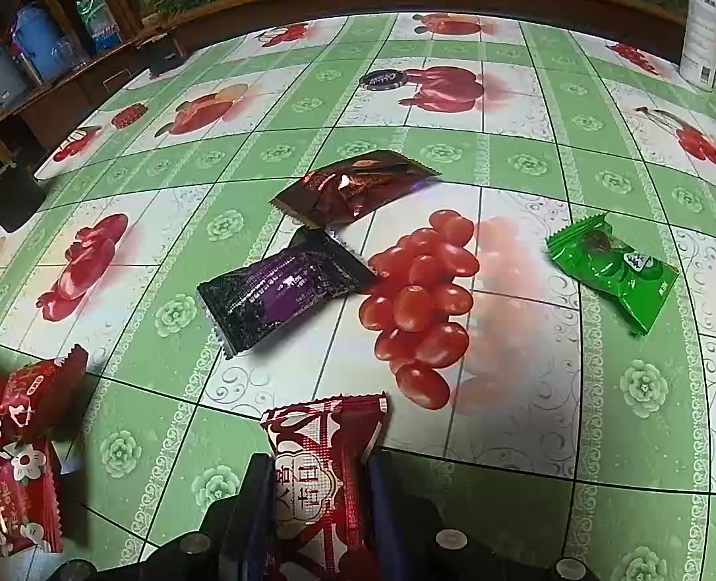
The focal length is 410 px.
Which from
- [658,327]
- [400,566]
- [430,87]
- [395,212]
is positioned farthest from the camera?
[430,87]

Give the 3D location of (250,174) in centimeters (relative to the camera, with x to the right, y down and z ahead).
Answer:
(-6.3, -7.3, 23.7)

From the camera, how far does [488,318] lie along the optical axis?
0.15 meters

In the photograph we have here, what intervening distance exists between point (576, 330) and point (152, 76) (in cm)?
59.6

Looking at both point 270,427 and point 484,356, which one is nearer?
point 270,427

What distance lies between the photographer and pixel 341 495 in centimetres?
10.4

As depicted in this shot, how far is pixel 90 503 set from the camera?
0.405 feet

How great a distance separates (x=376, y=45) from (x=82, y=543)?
45.3 cm

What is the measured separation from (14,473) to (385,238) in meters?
0.19

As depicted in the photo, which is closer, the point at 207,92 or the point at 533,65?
the point at 533,65

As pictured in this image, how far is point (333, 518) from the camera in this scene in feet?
0.33

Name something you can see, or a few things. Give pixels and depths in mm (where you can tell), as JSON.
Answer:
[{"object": "purple packet", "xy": [285, 287], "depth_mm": 150}, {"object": "dark brown packet", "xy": [354, 185], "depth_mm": 189}, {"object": "red-and-white patterned snack packet", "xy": [324, 501], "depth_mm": 103}, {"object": "table", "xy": [506, 126], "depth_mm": 235}, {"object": "white bottle", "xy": [703, 33]}, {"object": "green packet", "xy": [611, 267], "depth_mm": 139}]

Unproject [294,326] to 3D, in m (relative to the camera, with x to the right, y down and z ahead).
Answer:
(-0.025, 0.014, 0.161)

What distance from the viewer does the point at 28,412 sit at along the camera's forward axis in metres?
0.12

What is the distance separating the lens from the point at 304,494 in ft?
0.34

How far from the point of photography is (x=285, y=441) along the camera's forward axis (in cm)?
11.6

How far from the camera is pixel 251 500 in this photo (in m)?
0.09
